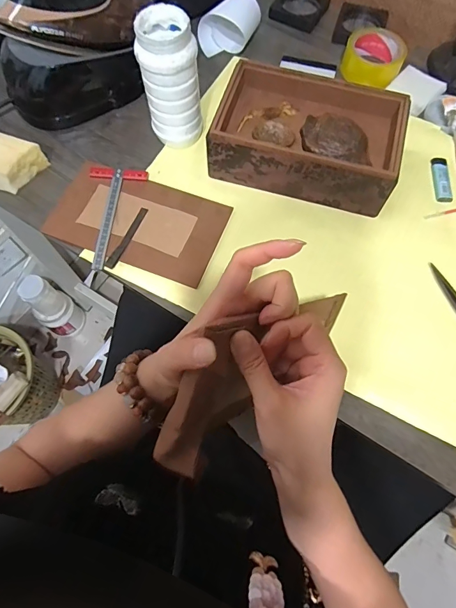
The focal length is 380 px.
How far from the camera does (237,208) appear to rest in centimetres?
56.9

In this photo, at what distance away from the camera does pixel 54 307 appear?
3.610 ft

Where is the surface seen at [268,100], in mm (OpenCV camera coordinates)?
(61, -306, 575)

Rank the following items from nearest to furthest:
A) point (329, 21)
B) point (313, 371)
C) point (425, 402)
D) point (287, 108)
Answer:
point (313, 371) < point (425, 402) < point (287, 108) < point (329, 21)

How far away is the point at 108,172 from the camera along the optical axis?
58.2cm

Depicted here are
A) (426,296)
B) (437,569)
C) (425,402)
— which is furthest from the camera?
(437,569)

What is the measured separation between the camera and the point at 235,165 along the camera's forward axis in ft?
1.797

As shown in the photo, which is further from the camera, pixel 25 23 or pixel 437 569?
pixel 437 569

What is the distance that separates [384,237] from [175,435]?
1.391ft

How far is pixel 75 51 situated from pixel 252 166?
312mm

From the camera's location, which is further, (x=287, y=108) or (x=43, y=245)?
(x=43, y=245)

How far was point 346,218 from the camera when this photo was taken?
56.4 centimetres

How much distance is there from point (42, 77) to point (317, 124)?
0.404 metres

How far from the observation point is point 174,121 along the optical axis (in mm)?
555

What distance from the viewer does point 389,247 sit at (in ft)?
1.782

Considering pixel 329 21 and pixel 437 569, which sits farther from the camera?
pixel 437 569

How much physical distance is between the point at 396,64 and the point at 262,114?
26.9 centimetres

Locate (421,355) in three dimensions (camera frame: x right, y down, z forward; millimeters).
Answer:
(249, 67, 485)

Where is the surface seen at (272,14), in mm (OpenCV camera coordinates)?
(83, -538, 715)

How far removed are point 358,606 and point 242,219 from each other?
0.461 meters

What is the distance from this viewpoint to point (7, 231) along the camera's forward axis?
2.972ft

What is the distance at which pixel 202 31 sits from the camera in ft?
2.159

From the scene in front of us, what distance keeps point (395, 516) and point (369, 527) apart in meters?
0.040
